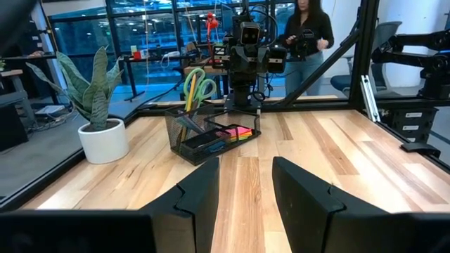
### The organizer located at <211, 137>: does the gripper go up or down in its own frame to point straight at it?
down

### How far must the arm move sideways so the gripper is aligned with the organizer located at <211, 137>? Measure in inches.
1.8 left

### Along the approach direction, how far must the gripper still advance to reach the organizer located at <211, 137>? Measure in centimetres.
38.6

